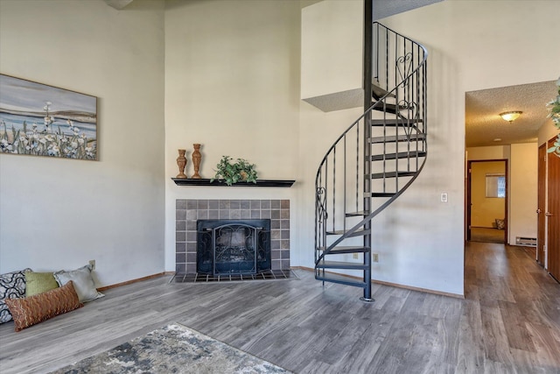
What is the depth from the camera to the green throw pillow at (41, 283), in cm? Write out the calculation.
Edge pixels: (25, 284), (58, 284)
Actual size across the line of sight ~ 32.7 cm
Size in pixels = 58 - 25 = 33 px
Focal length ~ 290 px
Depth = focal length * actual size / size in pixels = 290 * 32.7 / 33 = 287.4 cm
